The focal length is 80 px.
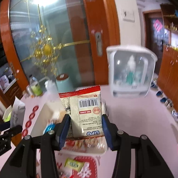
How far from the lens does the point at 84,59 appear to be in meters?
0.56

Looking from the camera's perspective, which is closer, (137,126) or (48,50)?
(137,126)

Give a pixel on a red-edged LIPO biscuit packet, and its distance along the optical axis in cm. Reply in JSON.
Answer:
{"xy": [85, 112], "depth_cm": 11.3}

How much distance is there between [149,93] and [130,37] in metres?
0.41

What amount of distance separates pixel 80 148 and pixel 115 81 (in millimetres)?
345

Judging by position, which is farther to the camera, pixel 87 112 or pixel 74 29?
pixel 74 29

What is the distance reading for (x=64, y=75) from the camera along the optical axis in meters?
0.53

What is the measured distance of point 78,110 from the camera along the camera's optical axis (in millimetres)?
115

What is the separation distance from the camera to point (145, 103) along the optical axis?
427mm

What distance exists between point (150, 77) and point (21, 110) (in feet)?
1.81

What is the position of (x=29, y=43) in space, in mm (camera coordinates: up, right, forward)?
(359, -444, 441)

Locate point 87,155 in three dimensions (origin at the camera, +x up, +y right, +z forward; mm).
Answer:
(-262, -1, 254)

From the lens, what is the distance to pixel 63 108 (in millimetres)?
433

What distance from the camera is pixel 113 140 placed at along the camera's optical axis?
0.07 meters

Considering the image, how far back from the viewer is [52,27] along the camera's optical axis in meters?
0.40

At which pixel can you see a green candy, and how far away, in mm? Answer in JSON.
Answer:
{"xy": [74, 164], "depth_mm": 213}

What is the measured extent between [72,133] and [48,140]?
0.05m

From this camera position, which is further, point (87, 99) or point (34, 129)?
point (34, 129)

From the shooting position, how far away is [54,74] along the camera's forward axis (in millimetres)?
611
